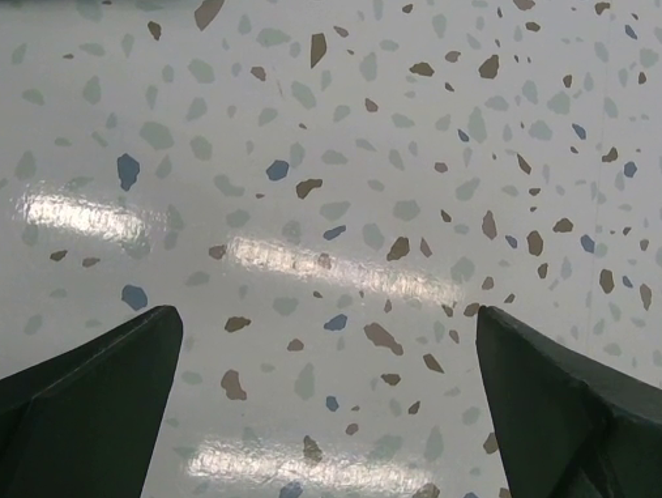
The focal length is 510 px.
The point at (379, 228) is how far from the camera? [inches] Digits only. 13.4
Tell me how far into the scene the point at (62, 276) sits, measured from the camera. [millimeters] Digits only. 285
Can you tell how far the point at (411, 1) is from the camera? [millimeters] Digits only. 369
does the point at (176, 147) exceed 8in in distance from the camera Yes
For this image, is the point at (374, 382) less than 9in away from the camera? No
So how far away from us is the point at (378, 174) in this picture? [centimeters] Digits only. 34.4
